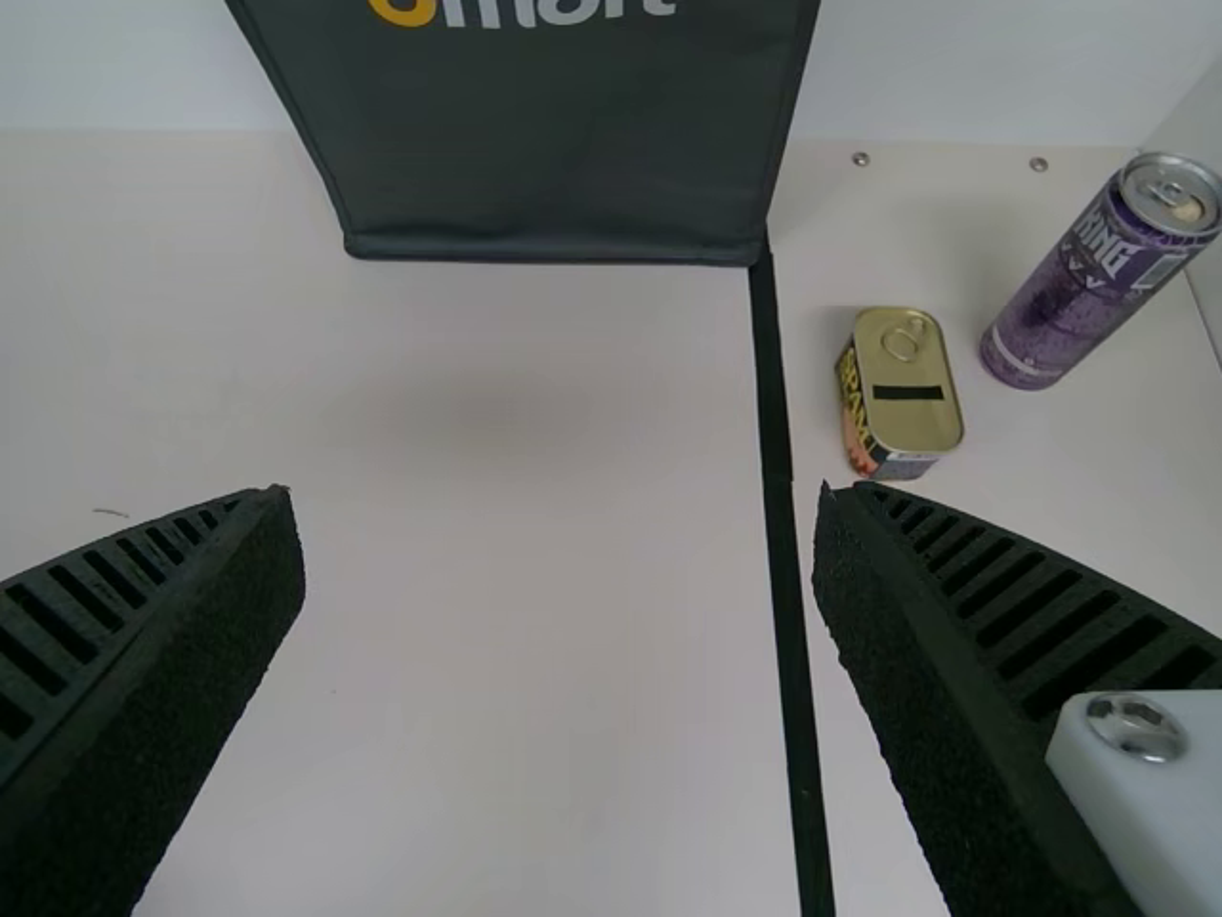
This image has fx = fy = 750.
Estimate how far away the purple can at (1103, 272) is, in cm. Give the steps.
Physical size ~ 5.9 cm
Endpoints: (1064, 233), (1140, 308)
Size in the image = sqrt((1140 - 1064)**2 + (308 - 233)**2) = 107 px
Distance from the camera = focal length * physical size / size in the image = 750 * 5.9 / 107 = 41.4 cm
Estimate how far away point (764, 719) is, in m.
0.411
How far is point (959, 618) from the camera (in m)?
0.082
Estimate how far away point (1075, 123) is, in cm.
57.7
